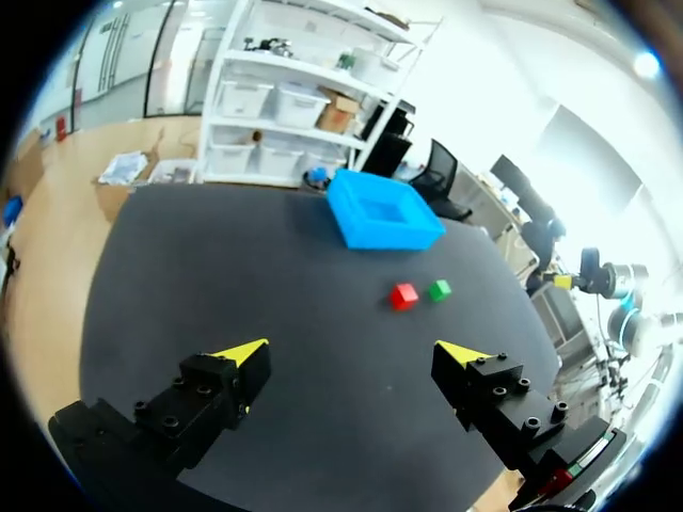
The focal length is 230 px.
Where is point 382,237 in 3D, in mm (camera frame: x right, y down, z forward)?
(58, -44, 412)

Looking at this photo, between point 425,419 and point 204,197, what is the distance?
49.0cm

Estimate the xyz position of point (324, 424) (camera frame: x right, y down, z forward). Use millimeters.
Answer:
(-29, 178, 198)

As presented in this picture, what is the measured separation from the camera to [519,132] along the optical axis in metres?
2.27

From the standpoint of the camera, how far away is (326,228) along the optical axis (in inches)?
16.25

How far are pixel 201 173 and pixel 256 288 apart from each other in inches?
54.43

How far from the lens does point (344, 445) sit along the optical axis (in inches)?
7.41

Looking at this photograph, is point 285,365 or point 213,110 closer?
point 285,365

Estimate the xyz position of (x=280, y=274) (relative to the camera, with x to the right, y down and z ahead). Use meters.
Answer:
(-0.099, 0.019, 0.301)

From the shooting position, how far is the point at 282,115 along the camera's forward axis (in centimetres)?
105.2

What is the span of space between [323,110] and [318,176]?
1.527 feet

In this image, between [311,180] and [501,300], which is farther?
[311,180]

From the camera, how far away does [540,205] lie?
2176mm

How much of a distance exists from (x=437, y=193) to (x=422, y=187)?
0.601 ft

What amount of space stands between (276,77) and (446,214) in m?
1.66

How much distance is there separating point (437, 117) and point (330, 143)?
1283 millimetres

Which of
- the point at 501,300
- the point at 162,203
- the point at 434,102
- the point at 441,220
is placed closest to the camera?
the point at 162,203

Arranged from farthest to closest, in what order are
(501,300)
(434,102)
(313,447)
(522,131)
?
(522,131) > (434,102) > (501,300) > (313,447)

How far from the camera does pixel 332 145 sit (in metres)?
1.63

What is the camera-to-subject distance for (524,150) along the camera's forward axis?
2.41m

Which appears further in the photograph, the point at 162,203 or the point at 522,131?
the point at 522,131

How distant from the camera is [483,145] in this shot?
2388 millimetres

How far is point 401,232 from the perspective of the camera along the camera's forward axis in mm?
418
